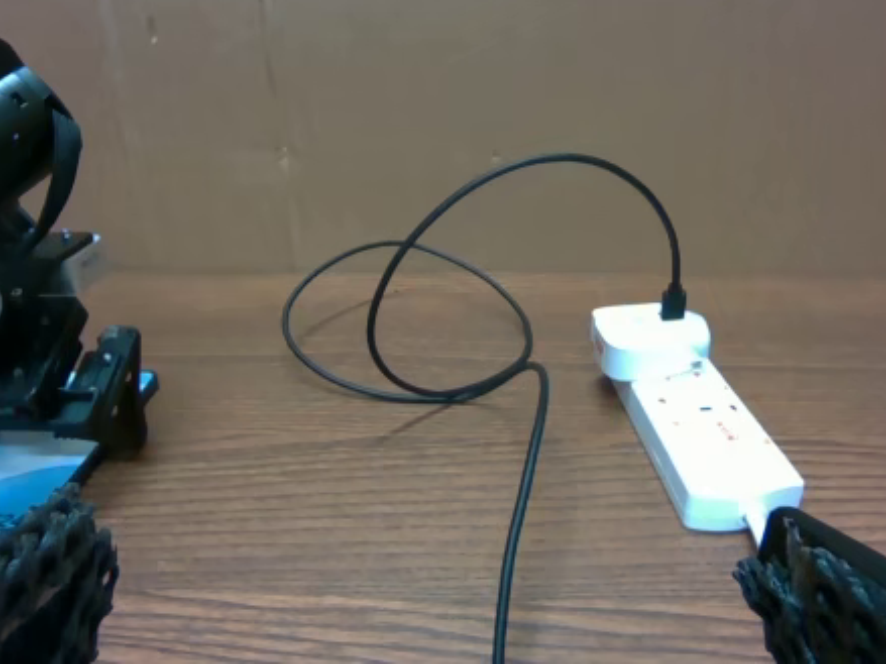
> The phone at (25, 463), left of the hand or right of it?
Relative to the end effector, the phone at (25, 463) falls on the left.
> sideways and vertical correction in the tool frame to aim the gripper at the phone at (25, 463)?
The sideways and vertical offset from the gripper's axis to the phone at (25, 463) is 0.244 m to the left and 0.173 m down.
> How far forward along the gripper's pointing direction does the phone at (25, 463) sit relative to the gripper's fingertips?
The remaining forward travel before the fingers are even with the phone at (25, 463) is 0.230 m.
